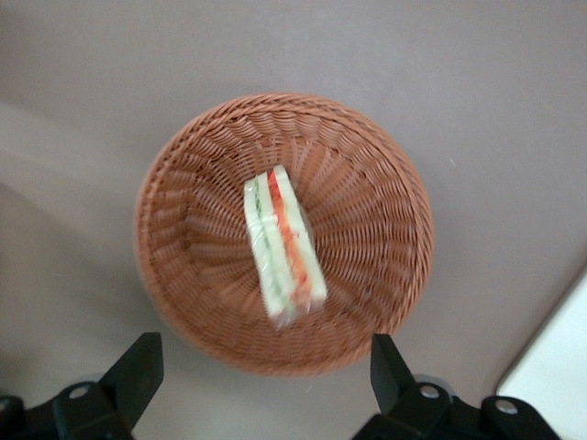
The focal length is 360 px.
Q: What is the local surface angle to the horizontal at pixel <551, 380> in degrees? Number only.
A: 1
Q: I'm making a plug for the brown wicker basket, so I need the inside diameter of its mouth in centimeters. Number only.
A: 27.6
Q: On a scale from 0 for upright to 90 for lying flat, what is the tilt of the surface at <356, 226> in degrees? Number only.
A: 87
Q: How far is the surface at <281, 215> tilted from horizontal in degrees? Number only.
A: 55
